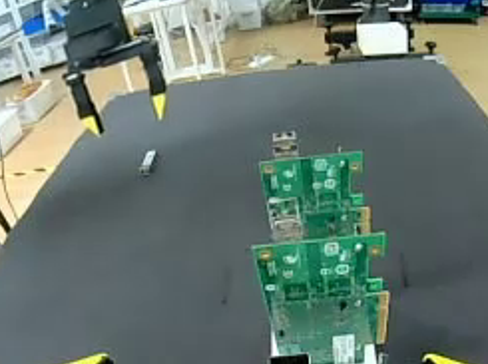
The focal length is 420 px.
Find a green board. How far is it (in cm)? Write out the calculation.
Location: (311, 197)
Edges: (266, 201), (358, 193)
Size in the image = sqrt((358 - 266)^2 + (201 - 193)^2) = 92 px
True size ≈ 6.0 cm
Depth = focal length * true size / size in the image = 420 * 6.0 / 92 = 27.4 cm
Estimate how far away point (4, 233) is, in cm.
167.9
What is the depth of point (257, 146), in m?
0.571
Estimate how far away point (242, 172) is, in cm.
52.8
